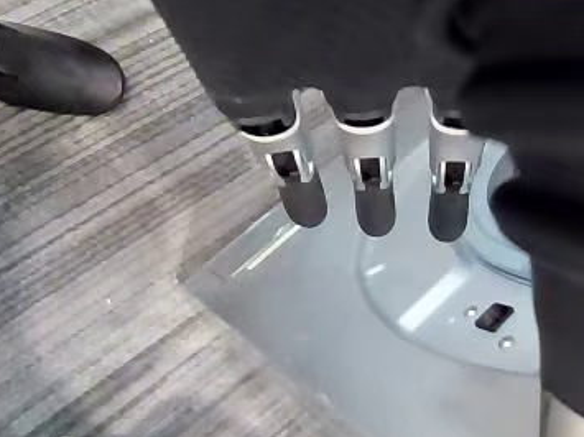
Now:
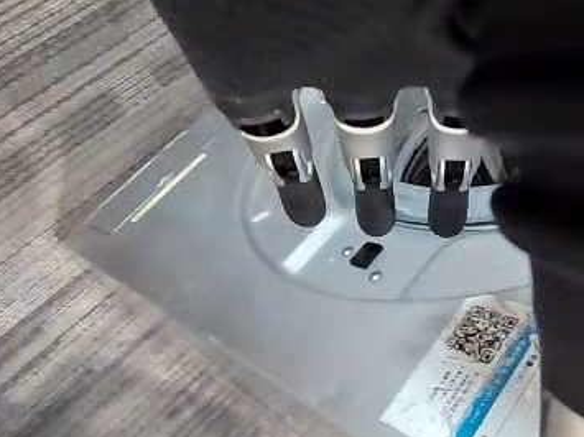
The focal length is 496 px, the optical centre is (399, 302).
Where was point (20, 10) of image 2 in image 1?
[172, 72]
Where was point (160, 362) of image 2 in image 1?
[253, 407]
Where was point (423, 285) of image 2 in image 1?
hidden
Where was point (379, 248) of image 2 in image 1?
[509, 311]
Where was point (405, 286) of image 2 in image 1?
hidden
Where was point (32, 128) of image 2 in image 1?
[168, 179]
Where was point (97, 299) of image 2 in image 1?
[205, 341]
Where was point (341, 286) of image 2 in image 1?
[464, 350]
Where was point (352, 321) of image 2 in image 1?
[483, 393]
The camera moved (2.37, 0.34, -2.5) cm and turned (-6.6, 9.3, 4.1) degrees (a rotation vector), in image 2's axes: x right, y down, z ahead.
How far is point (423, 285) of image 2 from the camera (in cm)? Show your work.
Same point in image 1: hidden, so can't triangulate
Depth ≈ 22.2 cm
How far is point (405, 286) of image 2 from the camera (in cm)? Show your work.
Same point in image 1: hidden, so can't triangulate
Depth ≈ 22.7 cm
